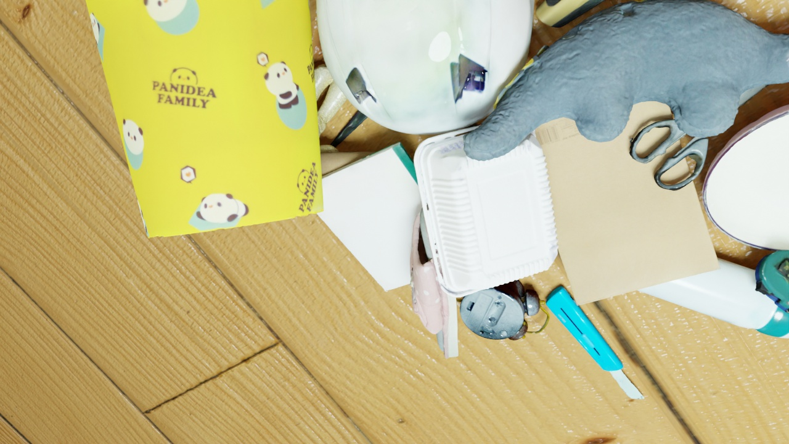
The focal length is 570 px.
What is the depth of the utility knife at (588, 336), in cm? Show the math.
Edge pixels: (551, 291), (638, 399)
Physical span parallel to the image plane ≈ 18.3 cm
Span in the image = √((638 − 551)² + (399 − 291)²) = 139 px
Depth = focal length × physical span ÷ span in the image = 570 × 18.3 ÷ 139 = 75.0 cm
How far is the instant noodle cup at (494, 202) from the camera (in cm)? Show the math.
Edge pixels: (473, 127), (499, 285)
Physical span parallel to the image plane ≈ 16.2 cm
Span in the image = √((499 − 473)² + (285 − 127)²) = 160 px
Depth = focal length × physical span ÷ span in the image = 570 × 16.2 ÷ 160 = 57.7 cm
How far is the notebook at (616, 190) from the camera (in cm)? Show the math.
Edge pixels: (565, 118), (612, 297)
Physical span parallel to the image plane ≈ 19.6 cm
Span in the image = √((612 − 565)² + (297 − 118)²) = 185 px
Depth = focal length × physical span ÷ span in the image = 570 × 19.6 ÷ 185 = 60.4 cm
